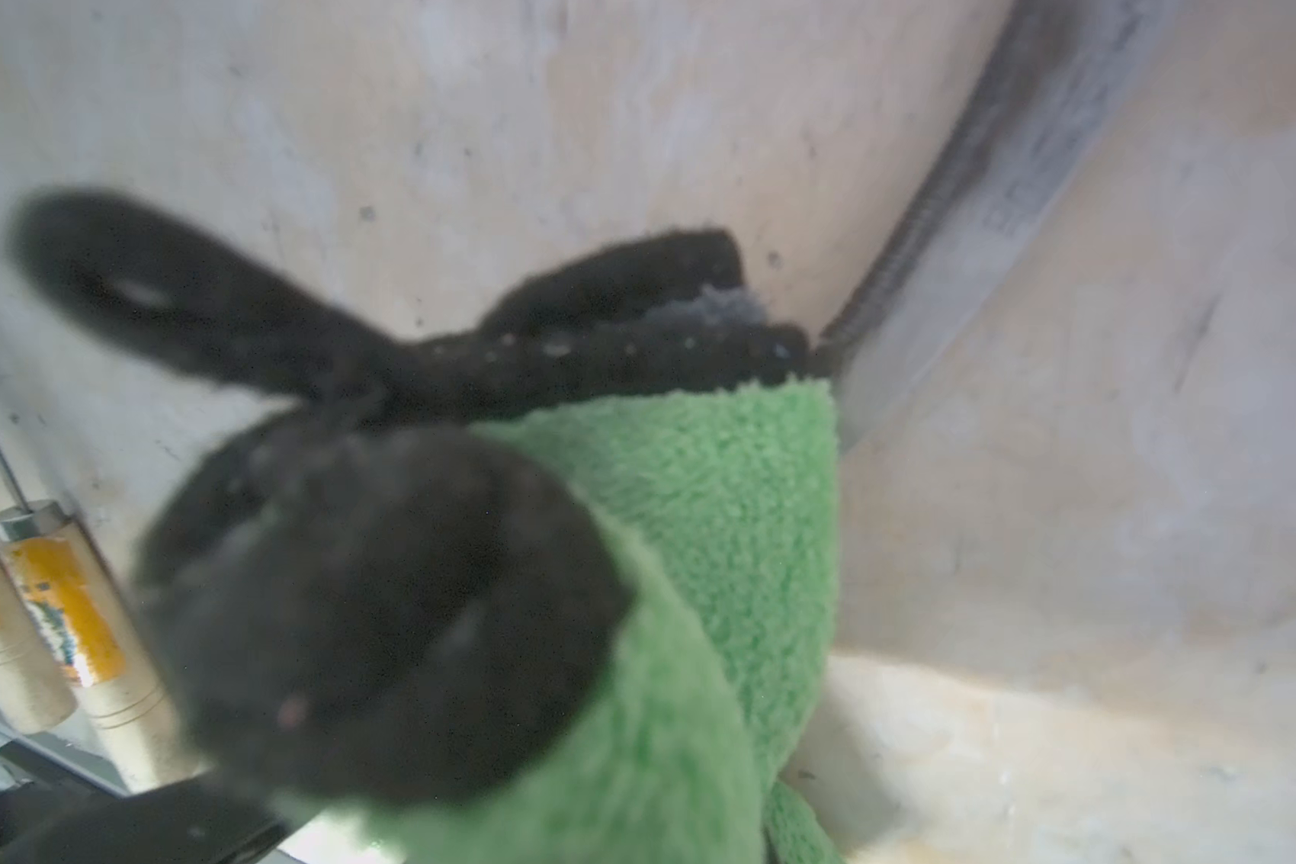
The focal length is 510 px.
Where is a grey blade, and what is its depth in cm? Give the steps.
Position in the image: (1008, 180)
Edge pixels: (937, 160), (1042, 219)
Apparent size = √((1042 - 937)² + (219 - 160)²) = 120 px
Physical size ≈ 1.5 cm
Distance = focal length · physical size / apparent size = 510 · 1.5 / 120 = 6.4 cm
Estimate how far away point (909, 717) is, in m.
0.104
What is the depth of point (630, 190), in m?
0.082
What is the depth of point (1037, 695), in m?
0.092
